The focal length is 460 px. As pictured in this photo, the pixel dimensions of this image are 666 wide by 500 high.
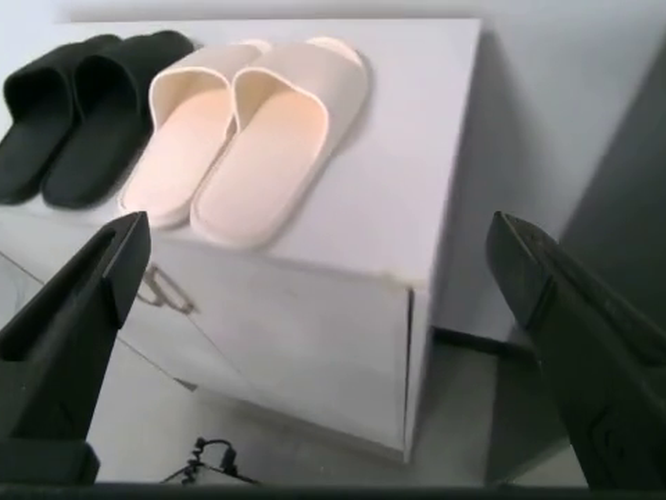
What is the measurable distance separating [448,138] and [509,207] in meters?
0.363

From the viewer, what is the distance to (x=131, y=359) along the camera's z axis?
115.0 cm

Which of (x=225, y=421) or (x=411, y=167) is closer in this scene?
(x=411, y=167)

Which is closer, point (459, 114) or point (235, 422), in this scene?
point (459, 114)

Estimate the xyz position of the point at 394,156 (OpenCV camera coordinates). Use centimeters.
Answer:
(5.1, -7.9, 38.8)

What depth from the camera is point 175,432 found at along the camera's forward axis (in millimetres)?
1081

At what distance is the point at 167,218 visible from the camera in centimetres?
37.2

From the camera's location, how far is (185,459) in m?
1.058

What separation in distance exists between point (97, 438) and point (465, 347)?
36.90 inches

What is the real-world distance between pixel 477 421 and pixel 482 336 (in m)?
0.191

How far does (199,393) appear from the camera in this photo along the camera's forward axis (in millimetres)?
1111

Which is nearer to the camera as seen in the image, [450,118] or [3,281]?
[450,118]

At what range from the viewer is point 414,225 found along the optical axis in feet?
1.167

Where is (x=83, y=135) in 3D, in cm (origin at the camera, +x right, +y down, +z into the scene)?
(-25.0, -11.5, 42.9)

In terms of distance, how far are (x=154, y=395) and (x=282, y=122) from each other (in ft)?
3.163

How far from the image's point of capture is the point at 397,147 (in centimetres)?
39.2

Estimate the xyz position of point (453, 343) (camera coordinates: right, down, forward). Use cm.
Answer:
(28.5, 22.5, 111.4)

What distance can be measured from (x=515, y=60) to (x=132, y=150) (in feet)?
1.380

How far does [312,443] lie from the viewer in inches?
41.57

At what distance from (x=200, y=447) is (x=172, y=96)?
906mm

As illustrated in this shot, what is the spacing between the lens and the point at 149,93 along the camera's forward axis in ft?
1.383
